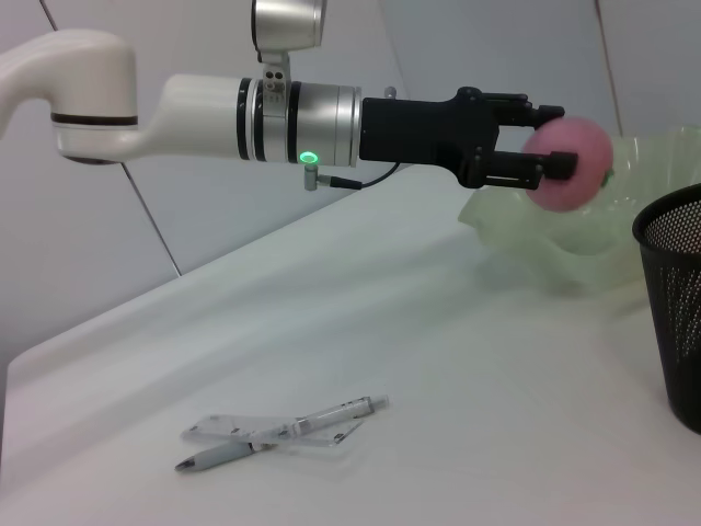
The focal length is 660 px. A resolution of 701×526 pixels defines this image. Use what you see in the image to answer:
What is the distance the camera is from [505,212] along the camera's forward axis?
0.592 meters

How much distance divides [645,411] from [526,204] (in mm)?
275

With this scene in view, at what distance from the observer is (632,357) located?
15.90 inches

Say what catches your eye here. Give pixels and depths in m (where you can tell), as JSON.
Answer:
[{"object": "peach", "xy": [592, 147], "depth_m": 0.427}, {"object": "pen holder", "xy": [675, 319], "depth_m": 0.308}, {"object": "plate", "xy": [548, 236]}]

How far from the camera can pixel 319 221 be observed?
2.890 ft

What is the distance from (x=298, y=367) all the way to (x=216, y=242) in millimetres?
389

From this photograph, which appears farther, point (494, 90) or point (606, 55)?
point (494, 90)

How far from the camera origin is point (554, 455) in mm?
351

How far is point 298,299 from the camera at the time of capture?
25.95 inches

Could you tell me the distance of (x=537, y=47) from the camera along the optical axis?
0.684 metres

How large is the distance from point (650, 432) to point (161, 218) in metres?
0.647

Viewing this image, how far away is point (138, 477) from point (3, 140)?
1.503ft

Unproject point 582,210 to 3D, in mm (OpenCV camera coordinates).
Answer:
(199, -48, 592)

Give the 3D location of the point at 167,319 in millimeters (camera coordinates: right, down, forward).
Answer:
(-209, 60, 728)

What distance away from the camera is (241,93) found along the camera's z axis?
0.426 m

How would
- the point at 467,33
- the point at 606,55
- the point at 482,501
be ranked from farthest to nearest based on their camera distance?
the point at 467,33, the point at 606,55, the point at 482,501

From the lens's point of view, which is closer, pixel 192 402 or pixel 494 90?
pixel 192 402

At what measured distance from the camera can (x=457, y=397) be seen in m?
0.425
